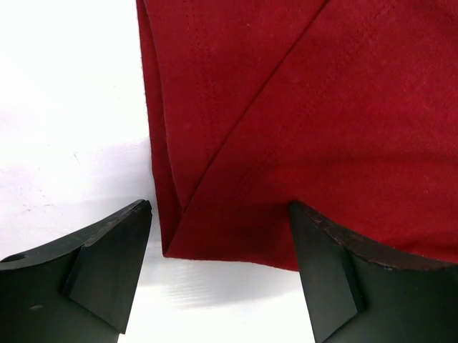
<question>i need the depth for the red cloth at (x=320, y=103)
Give it in inches.</question>
<answer>5.4</answer>
<question>What side-to-side motion aligns the claw with the red cloth at (x=320, y=103)? Give it in inches. Positive means left.</question>
<answer>-1.9</answer>
